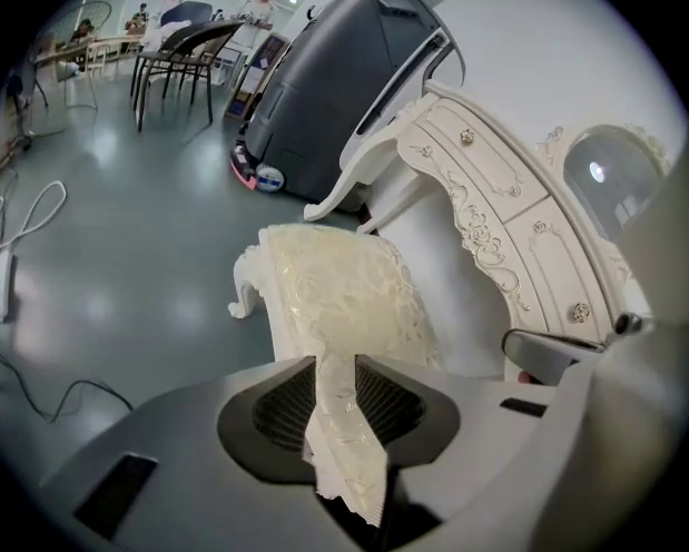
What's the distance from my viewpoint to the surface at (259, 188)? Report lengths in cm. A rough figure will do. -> 68
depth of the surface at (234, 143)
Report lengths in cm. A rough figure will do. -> 60
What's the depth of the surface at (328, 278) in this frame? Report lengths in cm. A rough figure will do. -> 17
